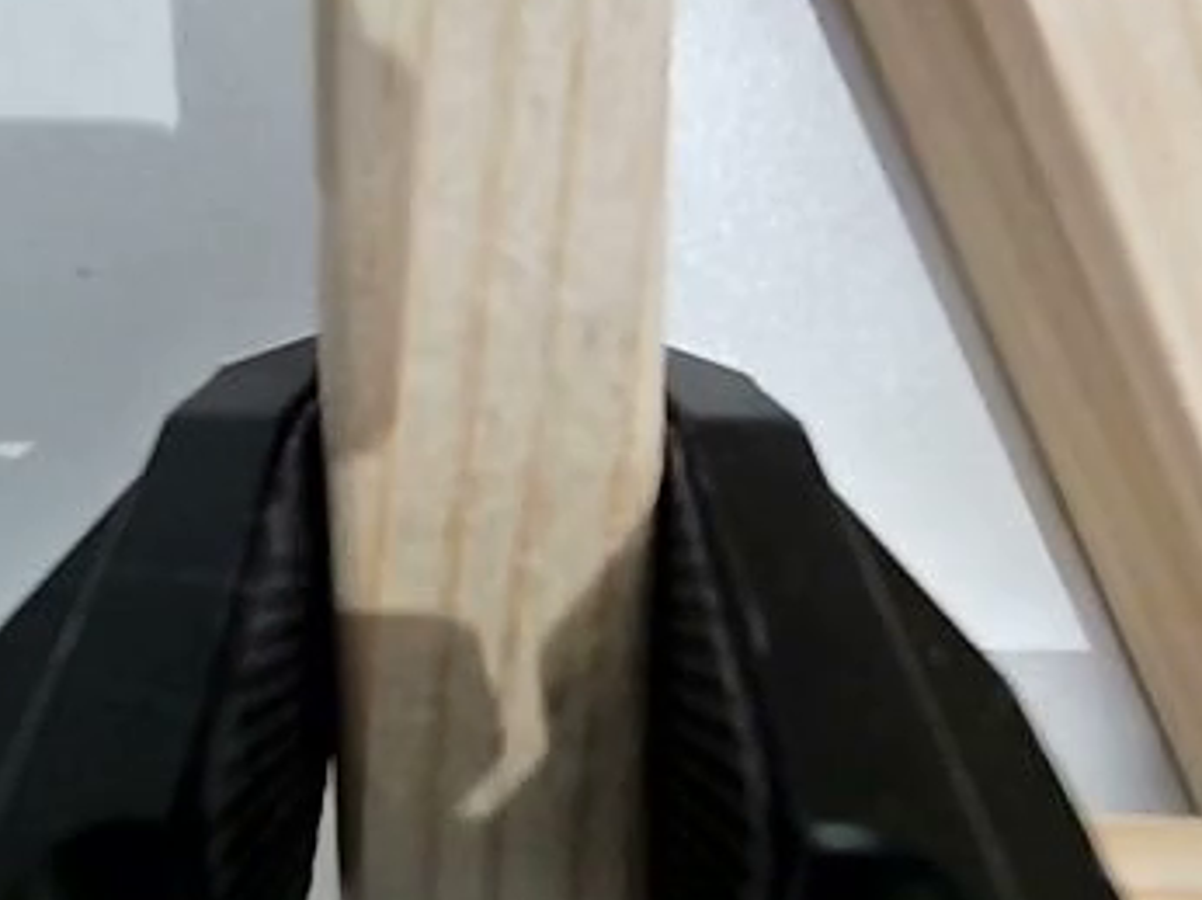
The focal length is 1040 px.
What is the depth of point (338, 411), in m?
0.07
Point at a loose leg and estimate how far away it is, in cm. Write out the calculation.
Position in the image: (484, 172)
Edges: (324, 309), (661, 309)
Size in pixels = 661 - 324 = 337 px
True size ≈ 2.2 cm
Depth = focal length × true size / size in pixels = 1040 × 2.2 / 337 = 6.8 cm
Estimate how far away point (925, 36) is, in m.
0.11
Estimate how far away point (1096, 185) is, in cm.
10.1
